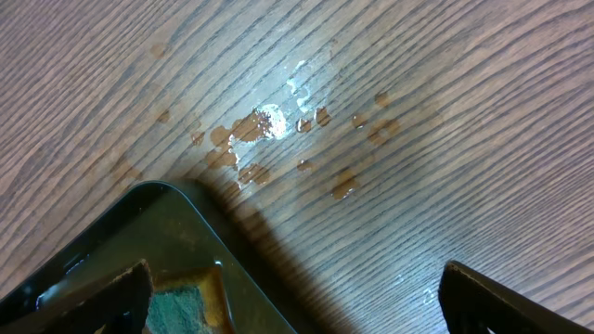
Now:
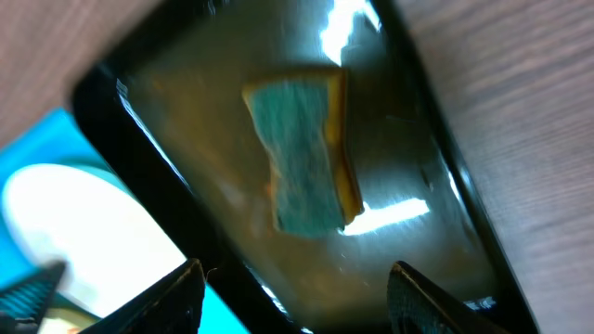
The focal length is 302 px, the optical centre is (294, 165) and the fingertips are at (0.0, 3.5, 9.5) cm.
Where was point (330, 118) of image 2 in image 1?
[209, 308]
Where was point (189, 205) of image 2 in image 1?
out of view
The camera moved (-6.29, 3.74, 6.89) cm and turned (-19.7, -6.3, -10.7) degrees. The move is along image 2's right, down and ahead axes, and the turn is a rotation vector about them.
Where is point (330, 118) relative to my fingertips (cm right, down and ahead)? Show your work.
In image 1: (209, 308)
Lens distortion: small
With the camera's turn undone = (209, 308) rotated by (19.7, 6.3, 10.7) degrees = (236, 180)
Parallax in x = 236 − 330 = -94 px
Pixels from centre = 236 − 294 = -58 px
Depth = (focal length × move right − pixels from centre × move ahead) / parallax = (302 × (-6.29) − (-58) × 6.89) / (-94) = (-1899.58 − (-399.62)) / (-94) = -1499.96 / (-94) = 16.0 cm
Right of the camera = (x − centre x) × depth / focal length = (330 − 294) × 16.0 / 302 = 1.9 cm
Down from the camera = (y − centre y) × depth / focal length = (118 − 165) × 16.0 / 302 = -2.5 cm
From the fingertips = (right, down, depth) − fingertips = (1.9, -2.5, 16.0) − (0.0, 3.5, 9.5) = (1.9, -6.0, 6.5) cm
Between the fingers? no
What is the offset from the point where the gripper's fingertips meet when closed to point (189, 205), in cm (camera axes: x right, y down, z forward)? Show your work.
In image 1: out of view, so can't triangulate
Depth by eye ≈ 22.7 cm
Right of the camera = (x − centre x) × depth / focal length = (189 − 294) × 22.7 / 302 = -7.9 cm
Down from the camera = (y − centre y) × depth / focal length = (205 − 165) × 22.7 / 302 = 3.0 cm
From the fingertips = (right, down, depth) − fingertips = (-7.9, 3.0, 22.7) − (0.0, 3.5, 9.5) = (-7.9, -0.5, 13.2) cm
Between the fingers? no
